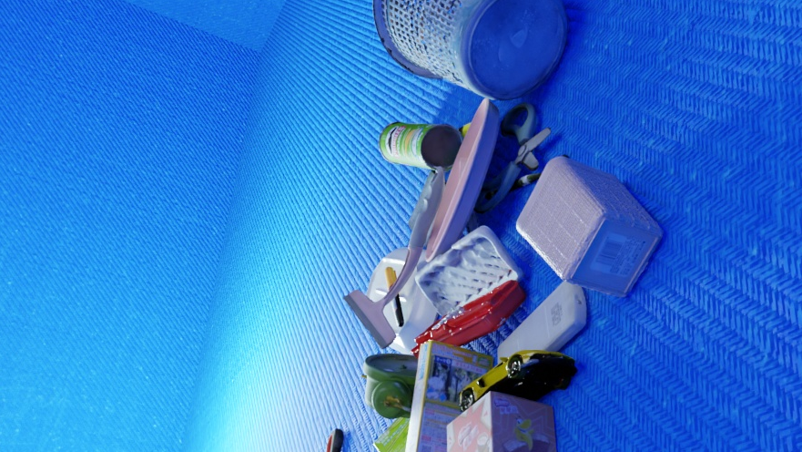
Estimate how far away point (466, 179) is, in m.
1.096
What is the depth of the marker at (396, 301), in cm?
122.8
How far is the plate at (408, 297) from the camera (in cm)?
128.6
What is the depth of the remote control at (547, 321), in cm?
89.3
